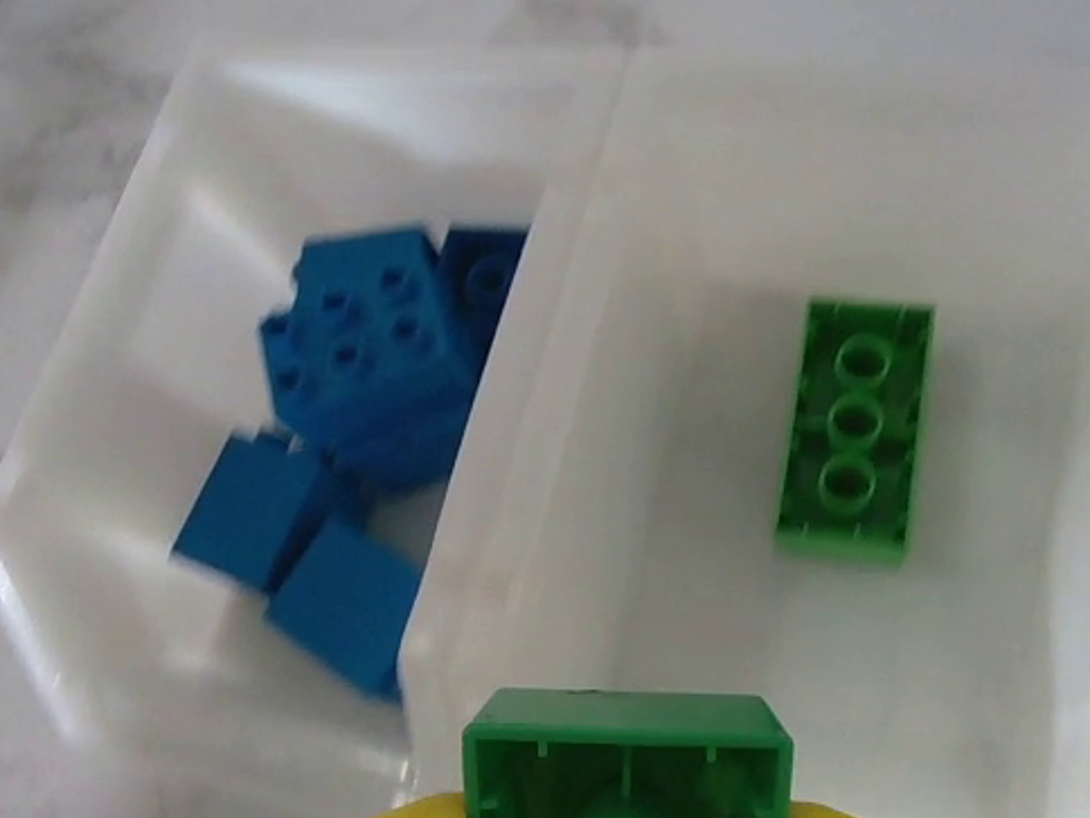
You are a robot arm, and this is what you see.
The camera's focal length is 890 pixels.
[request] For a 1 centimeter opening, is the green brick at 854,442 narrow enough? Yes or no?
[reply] no
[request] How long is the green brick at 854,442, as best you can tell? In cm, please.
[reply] 6.4 centimeters
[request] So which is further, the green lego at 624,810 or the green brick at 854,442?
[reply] the green brick
